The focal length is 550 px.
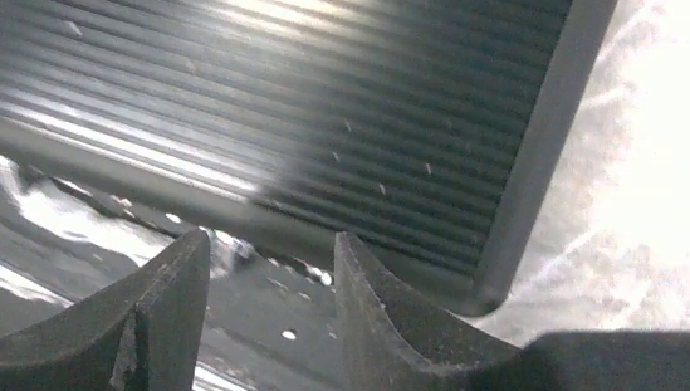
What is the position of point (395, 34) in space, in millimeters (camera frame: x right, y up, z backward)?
(15, 48, -163)

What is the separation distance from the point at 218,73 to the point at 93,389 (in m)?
0.122

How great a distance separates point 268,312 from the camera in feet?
0.801

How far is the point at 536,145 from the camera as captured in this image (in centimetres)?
16.5

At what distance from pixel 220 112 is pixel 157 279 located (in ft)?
0.258

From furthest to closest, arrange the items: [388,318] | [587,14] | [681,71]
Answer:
1. [681,71]
2. [587,14]
3. [388,318]

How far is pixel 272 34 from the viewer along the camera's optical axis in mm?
165

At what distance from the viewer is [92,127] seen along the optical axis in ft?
0.566

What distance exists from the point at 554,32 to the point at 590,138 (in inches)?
3.11

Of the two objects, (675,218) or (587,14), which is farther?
(675,218)

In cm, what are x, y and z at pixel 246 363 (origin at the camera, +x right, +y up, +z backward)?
(-4.5, -7.6, -24.7)

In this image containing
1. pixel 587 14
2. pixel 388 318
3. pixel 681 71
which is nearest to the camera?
pixel 388 318

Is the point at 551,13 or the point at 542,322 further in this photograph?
the point at 542,322

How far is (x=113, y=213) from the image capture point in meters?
0.236

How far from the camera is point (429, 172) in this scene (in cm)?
16.9

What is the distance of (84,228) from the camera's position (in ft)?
0.768

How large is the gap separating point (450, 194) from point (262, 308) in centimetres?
11.4

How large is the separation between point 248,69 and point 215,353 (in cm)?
14.1

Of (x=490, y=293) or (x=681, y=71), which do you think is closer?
(x=490, y=293)

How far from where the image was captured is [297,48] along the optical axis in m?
0.165

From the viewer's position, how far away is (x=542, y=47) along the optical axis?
162 mm

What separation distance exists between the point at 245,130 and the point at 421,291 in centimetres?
7.5

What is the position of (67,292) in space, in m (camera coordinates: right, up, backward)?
(-0.132, -0.046, -0.247)
